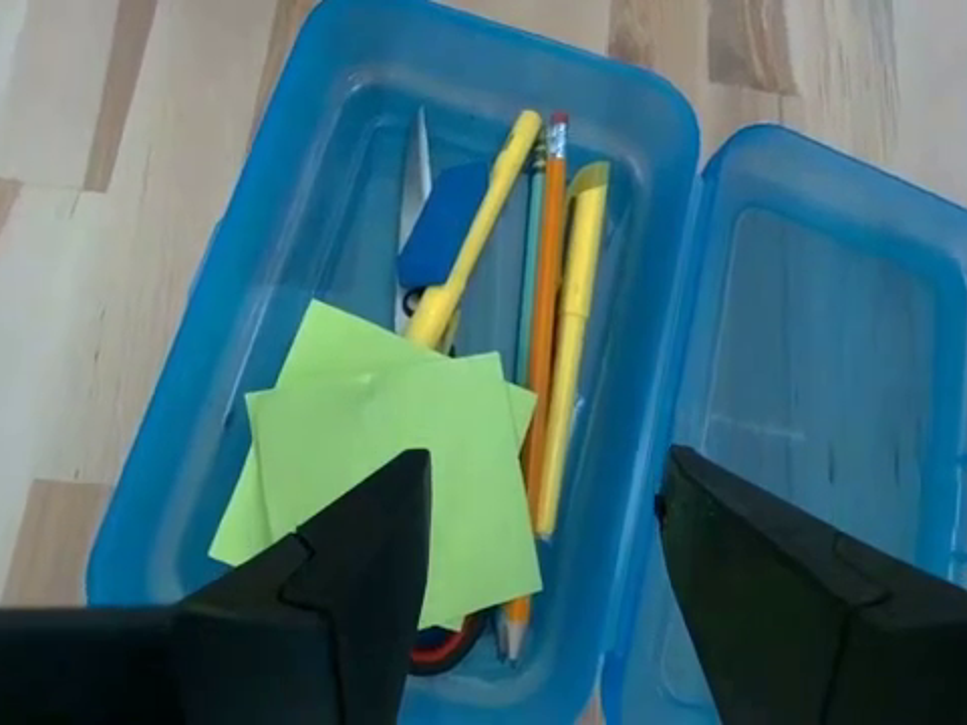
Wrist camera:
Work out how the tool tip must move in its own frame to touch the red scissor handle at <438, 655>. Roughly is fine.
The TCP reaches the red scissor handle at <438, 655> after a tool-frame translation of 2 cm to the left, 10 cm down and 6 cm forward.
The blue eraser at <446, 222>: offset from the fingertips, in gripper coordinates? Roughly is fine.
The fingertips will meet the blue eraser at <446, 222> after a gripper-frame move of 2 cm to the left, 2 cm up and 14 cm forward.
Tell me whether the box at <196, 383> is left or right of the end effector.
For alignment with the box at <196, 383>, the direction of travel is left.
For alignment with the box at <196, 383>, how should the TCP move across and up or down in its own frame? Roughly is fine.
The in-plane displacement from the gripper axis to the box at <196, 383> amounts to 10 cm to the left and 2 cm down.
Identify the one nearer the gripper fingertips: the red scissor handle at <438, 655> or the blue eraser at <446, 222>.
The jaws are nearer to one of the red scissor handle at <438, 655> and the blue eraser at <446, 222>, namely the red scissor handle.
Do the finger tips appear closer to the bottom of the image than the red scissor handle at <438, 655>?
No.
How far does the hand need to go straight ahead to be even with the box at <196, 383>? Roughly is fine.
In the pointing direction, the distance still to close between the jaws and the box at <196, 383> is 9 cm.
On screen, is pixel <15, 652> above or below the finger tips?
Pixel <15, 652> appears below the finger tips in the photo.
